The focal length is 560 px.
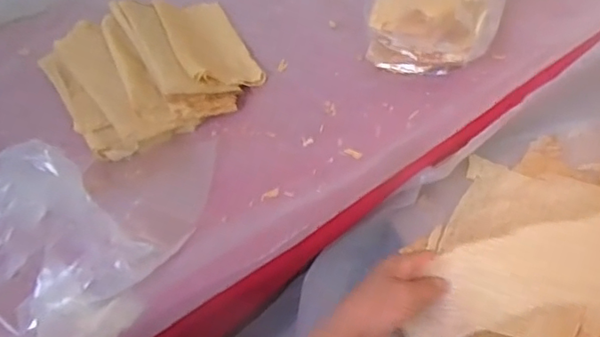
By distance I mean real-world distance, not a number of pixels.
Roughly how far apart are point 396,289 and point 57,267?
34.2 cm

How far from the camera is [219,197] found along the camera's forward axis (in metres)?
0.707

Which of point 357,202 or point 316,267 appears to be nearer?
point 357,202

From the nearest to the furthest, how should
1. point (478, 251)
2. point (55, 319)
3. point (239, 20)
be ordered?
point (478, 251)
point (55, 319)
point (239, 20)

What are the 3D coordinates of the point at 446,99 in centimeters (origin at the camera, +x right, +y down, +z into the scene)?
(19.7, -9.2, 73.0)

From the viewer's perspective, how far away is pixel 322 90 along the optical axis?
2.585ft

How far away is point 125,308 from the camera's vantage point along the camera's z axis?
24.01 inches

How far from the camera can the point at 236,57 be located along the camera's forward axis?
33.47 inches

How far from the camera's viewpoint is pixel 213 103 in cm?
79.1

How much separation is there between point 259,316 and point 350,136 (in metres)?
0.295

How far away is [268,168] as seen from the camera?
0.721 m

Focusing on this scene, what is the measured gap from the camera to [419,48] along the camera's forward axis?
2.401 ft

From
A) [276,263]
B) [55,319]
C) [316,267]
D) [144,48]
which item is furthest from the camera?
[144,48]

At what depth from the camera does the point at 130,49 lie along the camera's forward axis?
2.676 ft

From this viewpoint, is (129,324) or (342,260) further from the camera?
(342,260)

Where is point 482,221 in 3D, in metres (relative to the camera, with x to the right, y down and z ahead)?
(0.243, 0.071, 0.719)

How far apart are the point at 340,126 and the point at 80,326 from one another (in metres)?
0.378

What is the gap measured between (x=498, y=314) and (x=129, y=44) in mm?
607

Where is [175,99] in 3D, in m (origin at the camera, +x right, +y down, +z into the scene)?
(-0.159, -0.091, 0.767)

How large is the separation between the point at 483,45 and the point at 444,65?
58 millimetres

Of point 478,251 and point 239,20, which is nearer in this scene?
point 478,251

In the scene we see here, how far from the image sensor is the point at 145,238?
2.176 ft

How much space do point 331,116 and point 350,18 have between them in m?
0.215
